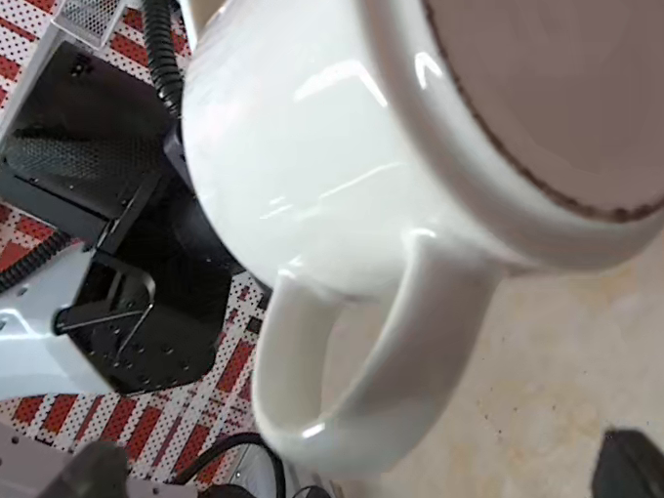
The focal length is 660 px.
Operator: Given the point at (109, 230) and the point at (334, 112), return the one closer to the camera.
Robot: The point at (334, 112).
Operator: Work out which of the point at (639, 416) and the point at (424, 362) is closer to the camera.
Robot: The point at (424, 362).
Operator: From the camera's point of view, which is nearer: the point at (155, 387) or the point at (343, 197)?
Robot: The point at (343, 197).
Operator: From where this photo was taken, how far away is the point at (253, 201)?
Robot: 5.1 inches.
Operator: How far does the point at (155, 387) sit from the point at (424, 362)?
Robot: 10.7 inches.
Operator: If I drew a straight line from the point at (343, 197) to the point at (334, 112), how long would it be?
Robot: 0.6 inches.
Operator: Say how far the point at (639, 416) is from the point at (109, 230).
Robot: 12.8 inches.
